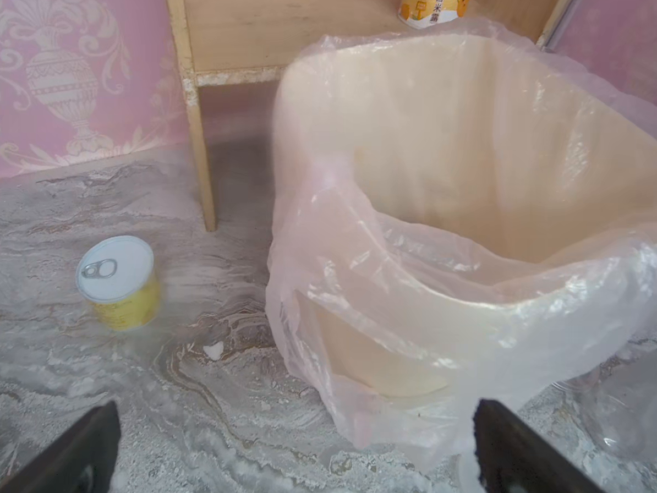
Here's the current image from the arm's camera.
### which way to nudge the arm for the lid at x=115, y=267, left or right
Left, judging by the image.

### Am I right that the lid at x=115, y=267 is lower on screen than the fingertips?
No.

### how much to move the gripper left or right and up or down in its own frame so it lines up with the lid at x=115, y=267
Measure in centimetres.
Move 18.5 centimetres to the left and 13.2 centimetres down.

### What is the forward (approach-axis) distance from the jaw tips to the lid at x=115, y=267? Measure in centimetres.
The lid at x=115, y=267: 25.3 centimetres.

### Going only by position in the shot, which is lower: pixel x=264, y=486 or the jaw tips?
Pixel x=264, y=486 is lower in the shot.

